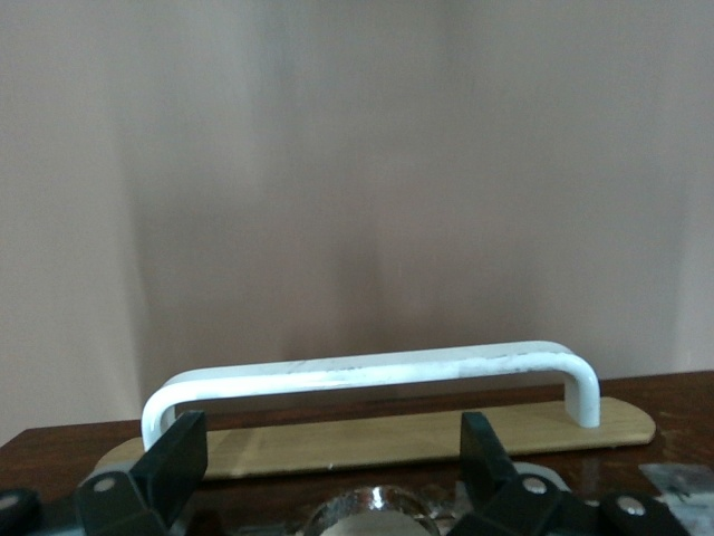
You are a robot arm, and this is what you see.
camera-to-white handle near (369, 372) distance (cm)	17.1
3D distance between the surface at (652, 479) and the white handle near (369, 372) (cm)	11.0
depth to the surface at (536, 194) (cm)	28.8
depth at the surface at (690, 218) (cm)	29.4
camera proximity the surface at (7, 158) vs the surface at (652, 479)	surface at (652, 479)
